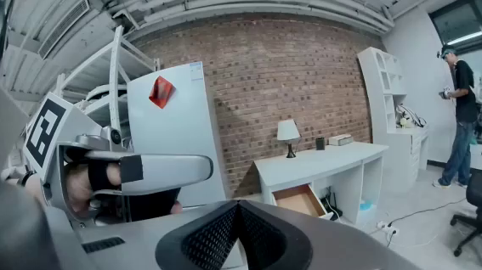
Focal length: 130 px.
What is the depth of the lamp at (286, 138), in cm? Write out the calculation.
Real span ≈ 19.4 cm
Opposite edges: (277, 138), (298, 138)
Span in the image = 298 − 277 = 21 px
Distance from the camera = focal length × real span ÷ span in the image = 130 × 19.4 ÷ 21 = 120.1 cm
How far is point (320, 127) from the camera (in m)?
1.369
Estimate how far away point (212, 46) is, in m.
1.226
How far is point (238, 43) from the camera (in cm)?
124.5
